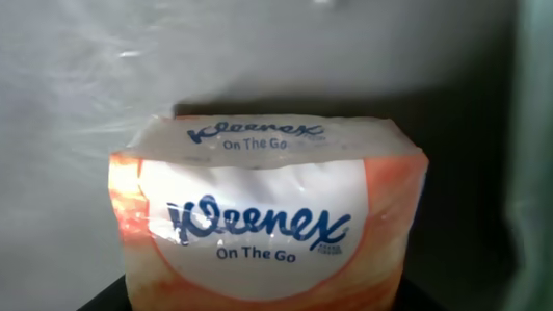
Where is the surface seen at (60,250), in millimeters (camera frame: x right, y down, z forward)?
(-63, 28, 96)

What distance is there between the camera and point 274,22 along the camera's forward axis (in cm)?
7.1

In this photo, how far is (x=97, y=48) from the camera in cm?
7.4

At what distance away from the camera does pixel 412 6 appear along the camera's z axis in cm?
7.0

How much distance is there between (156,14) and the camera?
0.232 ft

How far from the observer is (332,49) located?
0.07 meters

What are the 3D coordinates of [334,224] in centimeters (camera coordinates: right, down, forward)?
(1.0, 1.2, 6.0)

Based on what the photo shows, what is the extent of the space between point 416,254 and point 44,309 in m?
0.12

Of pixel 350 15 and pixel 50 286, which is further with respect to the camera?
pixel 50 286

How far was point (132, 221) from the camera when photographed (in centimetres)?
6.1

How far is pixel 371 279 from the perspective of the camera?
64mm

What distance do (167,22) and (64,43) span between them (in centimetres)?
2.5

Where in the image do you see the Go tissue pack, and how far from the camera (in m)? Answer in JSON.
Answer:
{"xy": [265, 235], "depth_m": 0.060}

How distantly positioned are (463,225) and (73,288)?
11.4cm

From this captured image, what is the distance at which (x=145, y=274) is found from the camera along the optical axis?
0.209 ft

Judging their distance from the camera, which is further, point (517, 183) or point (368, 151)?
point (517, 183)

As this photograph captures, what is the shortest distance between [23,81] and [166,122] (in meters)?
0.04
